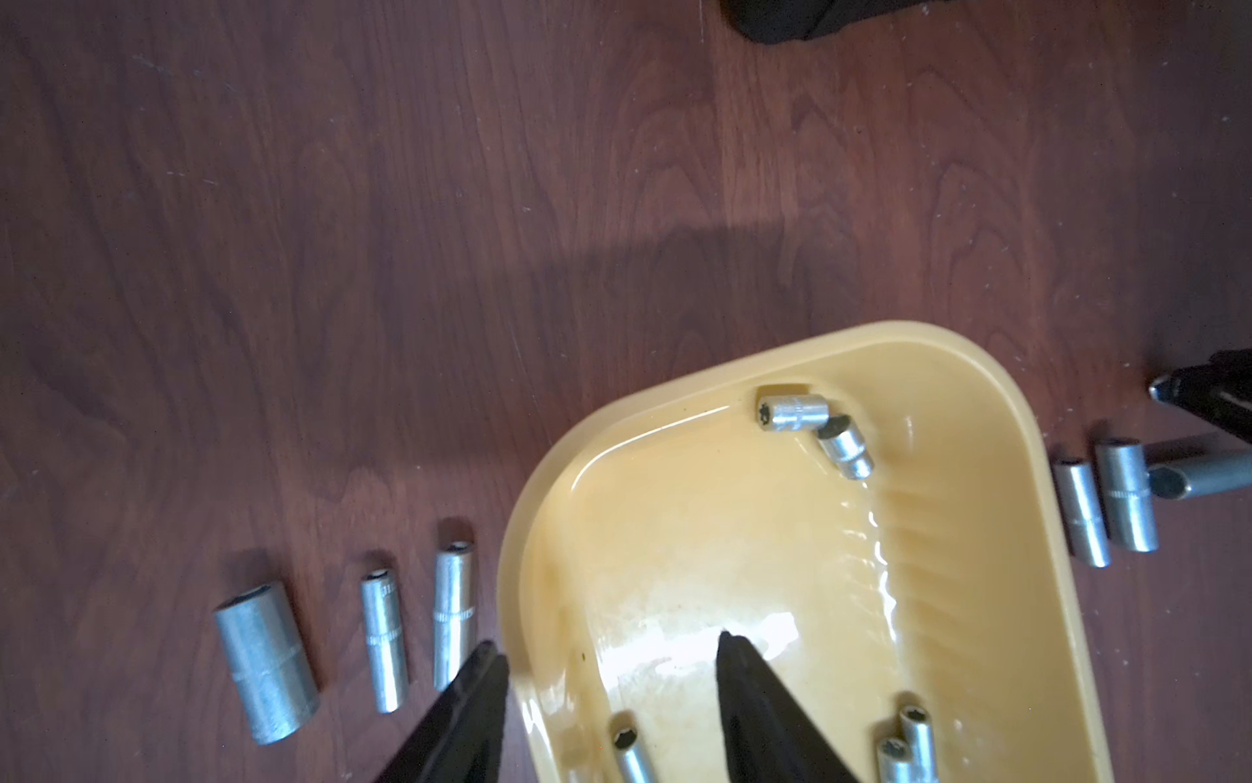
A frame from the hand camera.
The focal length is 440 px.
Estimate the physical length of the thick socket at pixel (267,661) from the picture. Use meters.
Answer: 0.049 m.
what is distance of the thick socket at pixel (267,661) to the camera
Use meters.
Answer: 0.150 m.
